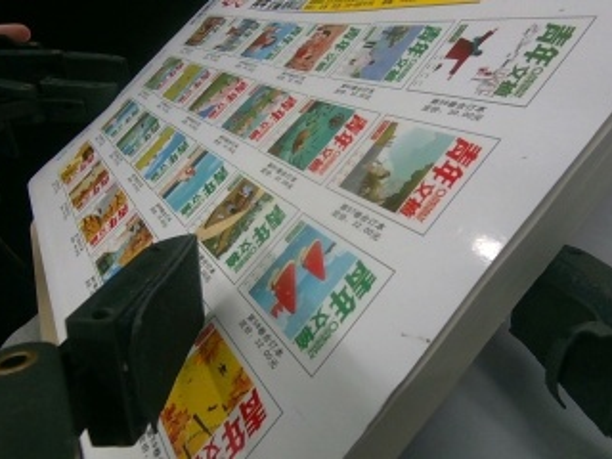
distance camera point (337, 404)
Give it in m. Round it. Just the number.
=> 0.06
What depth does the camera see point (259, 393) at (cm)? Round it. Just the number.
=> 7
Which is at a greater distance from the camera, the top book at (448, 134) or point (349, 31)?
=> point (349, 31)
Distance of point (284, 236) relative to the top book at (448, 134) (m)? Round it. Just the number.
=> 0.04
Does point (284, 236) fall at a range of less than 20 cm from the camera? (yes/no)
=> Yes
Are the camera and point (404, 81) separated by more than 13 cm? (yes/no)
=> No
